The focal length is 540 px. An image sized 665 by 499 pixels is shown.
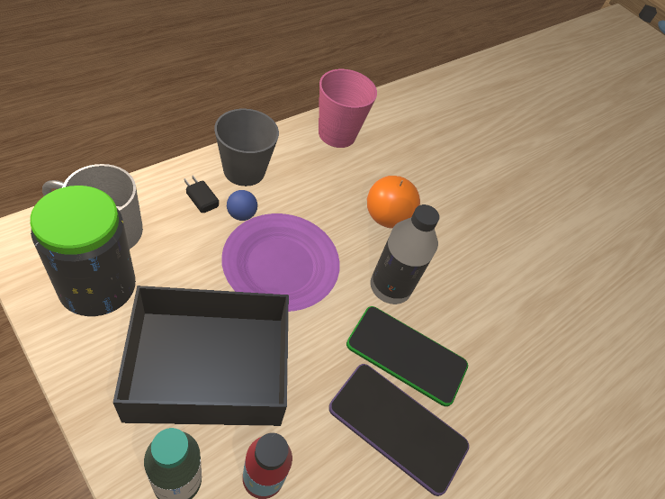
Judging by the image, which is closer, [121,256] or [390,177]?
[121,256]

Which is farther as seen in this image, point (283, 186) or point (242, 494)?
point (283, 186)

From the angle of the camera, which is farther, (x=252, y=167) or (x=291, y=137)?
(x=291, y=137)

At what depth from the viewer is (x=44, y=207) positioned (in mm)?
552

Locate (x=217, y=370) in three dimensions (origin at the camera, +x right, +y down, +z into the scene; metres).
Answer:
(-0.134, 0.141, 0.629)

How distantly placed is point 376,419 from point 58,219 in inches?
15.92

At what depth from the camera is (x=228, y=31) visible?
226.3cm

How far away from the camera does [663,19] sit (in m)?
1.860

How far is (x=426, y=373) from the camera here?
669 mm

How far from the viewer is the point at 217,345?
647mm

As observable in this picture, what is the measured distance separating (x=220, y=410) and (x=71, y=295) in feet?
0.692

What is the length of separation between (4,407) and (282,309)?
98.3 centimetres

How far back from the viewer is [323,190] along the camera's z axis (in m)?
0.825

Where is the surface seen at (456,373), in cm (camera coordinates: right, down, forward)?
(15.6, 15.5, 67.6)

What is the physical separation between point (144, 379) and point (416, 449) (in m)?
0.316

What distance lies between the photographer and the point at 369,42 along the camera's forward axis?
7.888ft

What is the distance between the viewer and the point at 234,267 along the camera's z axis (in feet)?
2.307
